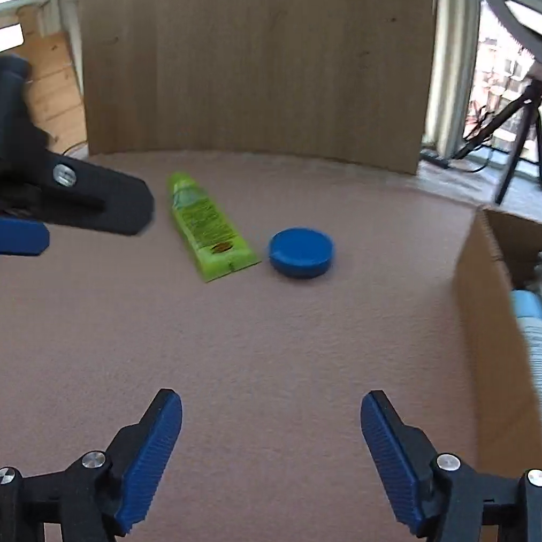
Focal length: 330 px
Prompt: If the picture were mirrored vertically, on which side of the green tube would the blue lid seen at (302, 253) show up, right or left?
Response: Right.

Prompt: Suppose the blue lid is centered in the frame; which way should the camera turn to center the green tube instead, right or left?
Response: Left.

